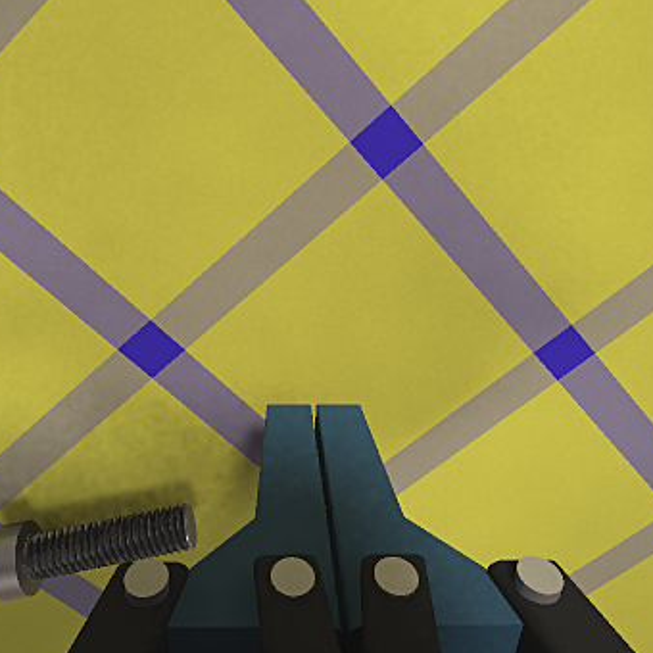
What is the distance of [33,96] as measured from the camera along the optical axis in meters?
0.080

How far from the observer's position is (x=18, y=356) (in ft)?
0.323

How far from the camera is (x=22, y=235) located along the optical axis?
89 mm

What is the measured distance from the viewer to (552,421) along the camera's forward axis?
0.395ft

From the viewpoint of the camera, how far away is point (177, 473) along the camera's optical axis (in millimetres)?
114

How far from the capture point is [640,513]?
0.135 m

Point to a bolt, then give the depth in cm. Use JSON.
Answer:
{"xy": [81, 548], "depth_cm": 10.7}

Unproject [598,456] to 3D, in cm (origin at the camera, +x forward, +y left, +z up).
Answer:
(12.6, -5.0, -2.3)

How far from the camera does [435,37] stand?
8.5cm

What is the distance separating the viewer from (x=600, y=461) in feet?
0.416

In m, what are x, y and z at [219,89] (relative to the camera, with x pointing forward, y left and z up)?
(0.083, 0.015, 0.034)
